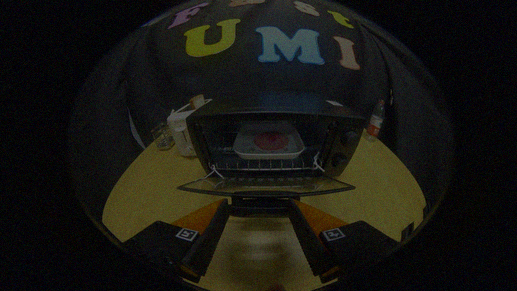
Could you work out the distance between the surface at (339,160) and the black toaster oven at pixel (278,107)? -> About 165 mm.
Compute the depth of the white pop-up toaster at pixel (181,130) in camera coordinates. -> About 298 mm.
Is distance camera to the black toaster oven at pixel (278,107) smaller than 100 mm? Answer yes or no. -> No.
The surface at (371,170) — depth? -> About 295 mm.
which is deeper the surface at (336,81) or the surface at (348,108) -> The surface at (336,81).
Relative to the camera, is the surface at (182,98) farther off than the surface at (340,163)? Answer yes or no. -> Yes.
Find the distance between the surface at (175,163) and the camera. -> About 323 mm.
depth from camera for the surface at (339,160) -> About 226 mm.
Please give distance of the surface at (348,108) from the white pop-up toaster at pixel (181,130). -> About 410 mm.
